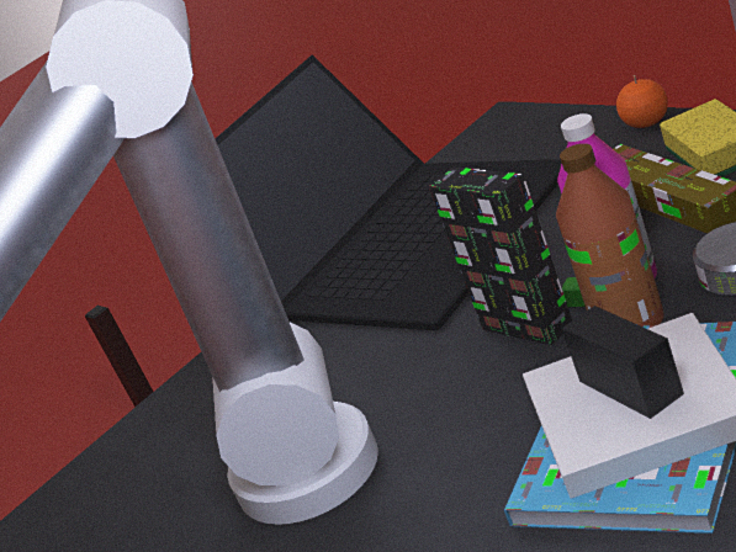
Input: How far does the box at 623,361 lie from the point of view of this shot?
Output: 106cm.
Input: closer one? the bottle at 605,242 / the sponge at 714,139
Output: The bottle.
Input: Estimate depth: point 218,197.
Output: 108cm.
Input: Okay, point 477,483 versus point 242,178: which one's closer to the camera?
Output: Point 477,483.
